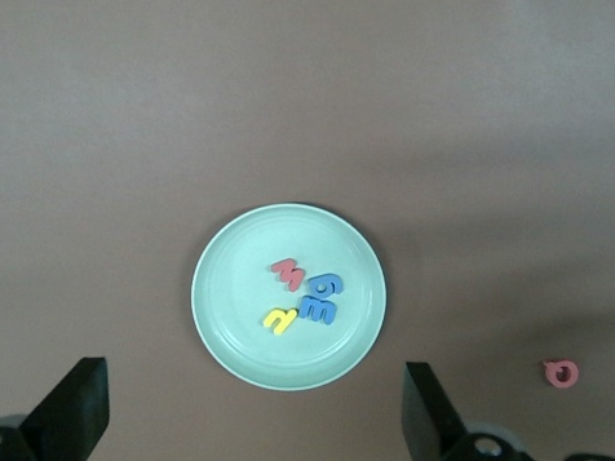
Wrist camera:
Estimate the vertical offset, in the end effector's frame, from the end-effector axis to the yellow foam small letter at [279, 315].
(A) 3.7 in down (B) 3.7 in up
A
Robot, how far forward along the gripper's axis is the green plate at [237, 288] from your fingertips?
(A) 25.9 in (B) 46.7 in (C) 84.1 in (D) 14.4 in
D
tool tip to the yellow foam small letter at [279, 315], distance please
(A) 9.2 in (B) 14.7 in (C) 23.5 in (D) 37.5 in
B
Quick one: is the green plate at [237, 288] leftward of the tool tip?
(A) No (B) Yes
B
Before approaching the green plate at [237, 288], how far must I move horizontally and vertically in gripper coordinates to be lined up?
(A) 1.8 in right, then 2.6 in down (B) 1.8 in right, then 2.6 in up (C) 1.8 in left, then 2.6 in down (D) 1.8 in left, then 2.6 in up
C
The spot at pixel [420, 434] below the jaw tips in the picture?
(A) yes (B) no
A
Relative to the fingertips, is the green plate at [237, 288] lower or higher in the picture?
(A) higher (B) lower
A
